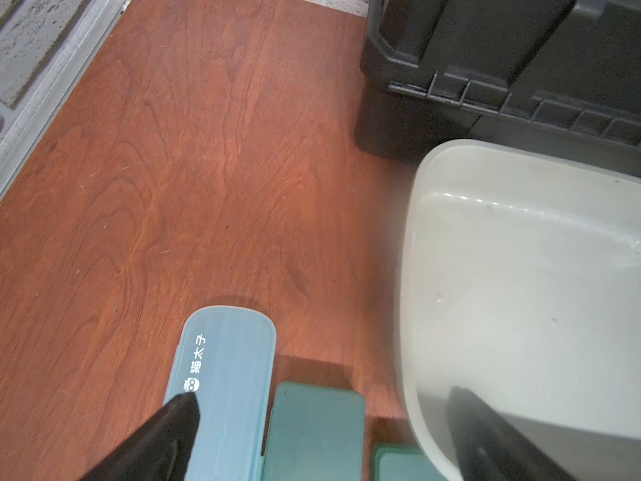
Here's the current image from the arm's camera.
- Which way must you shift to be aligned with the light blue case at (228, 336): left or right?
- Left, no doubt.
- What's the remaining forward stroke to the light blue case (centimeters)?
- It's 9.9 cm.
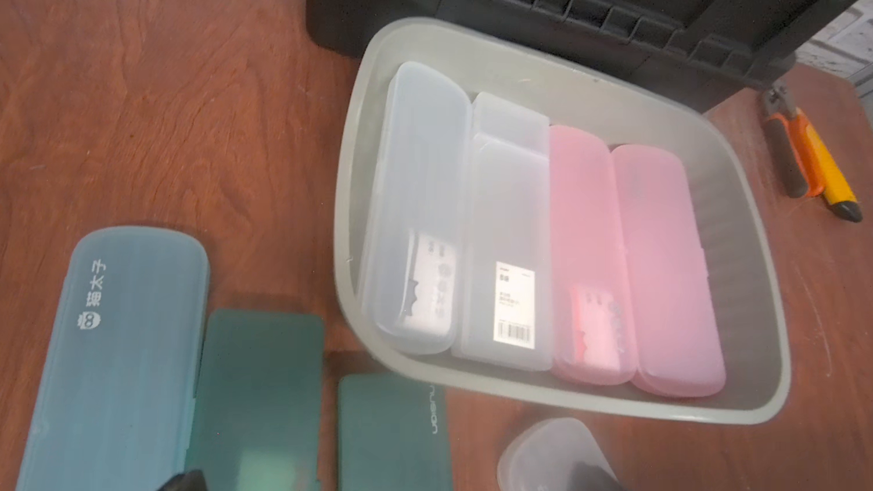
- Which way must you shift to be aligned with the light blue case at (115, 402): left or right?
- Left, no doubt.
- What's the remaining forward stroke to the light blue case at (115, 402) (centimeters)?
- It's 9.5 cm.
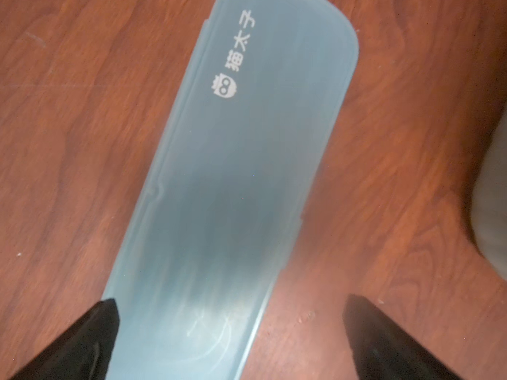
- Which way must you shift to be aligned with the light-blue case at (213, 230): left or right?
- Left, no doubt.
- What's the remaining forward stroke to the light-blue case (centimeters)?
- It's 3.5 cm.
